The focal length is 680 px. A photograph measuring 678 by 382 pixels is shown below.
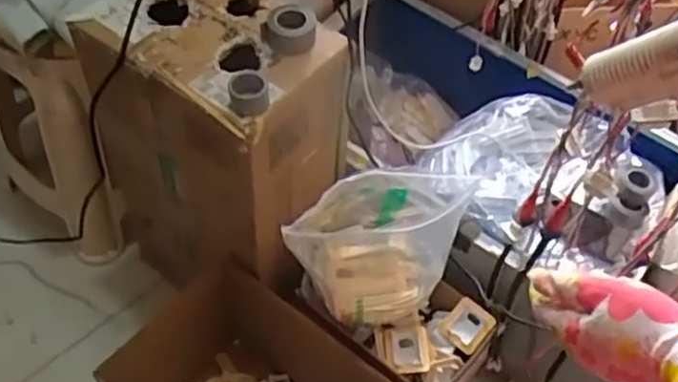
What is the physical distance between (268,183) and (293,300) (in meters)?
0.217

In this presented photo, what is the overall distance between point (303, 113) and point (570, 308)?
0.496m

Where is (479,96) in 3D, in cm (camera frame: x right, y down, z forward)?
(28.2, -18.8, 137.6)

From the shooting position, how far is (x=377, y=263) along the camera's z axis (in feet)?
3.254

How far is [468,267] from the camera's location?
1.028 meters

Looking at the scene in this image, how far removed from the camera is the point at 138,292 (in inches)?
52.30

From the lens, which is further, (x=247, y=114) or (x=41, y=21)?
(x=41, y=21)

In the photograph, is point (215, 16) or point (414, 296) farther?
point (414, 296)

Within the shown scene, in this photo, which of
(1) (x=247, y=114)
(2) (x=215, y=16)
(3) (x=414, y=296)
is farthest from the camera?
(3) (x=414, y=296)

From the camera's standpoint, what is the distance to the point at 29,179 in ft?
4.157

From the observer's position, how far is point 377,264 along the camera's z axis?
0.992 m

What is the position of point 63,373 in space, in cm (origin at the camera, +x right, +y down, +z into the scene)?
(-48.3, 32.1, 120.6)

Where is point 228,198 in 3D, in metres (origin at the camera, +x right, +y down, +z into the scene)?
(-0.146, 0.010, 0.911)

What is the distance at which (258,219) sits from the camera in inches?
36.89

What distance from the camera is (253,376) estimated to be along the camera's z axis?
3.855 ft

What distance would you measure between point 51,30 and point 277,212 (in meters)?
0.423

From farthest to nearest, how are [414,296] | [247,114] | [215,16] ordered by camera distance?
[414,296]
[215,16]
[247,114]

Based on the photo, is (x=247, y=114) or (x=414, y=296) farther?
(x=414, y=296)

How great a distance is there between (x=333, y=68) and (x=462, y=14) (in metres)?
0.630

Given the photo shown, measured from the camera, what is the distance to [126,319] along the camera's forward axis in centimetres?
125.9

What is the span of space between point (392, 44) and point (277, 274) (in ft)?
2.089

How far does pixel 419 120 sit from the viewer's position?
1.434 metres

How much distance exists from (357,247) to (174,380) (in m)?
0.398
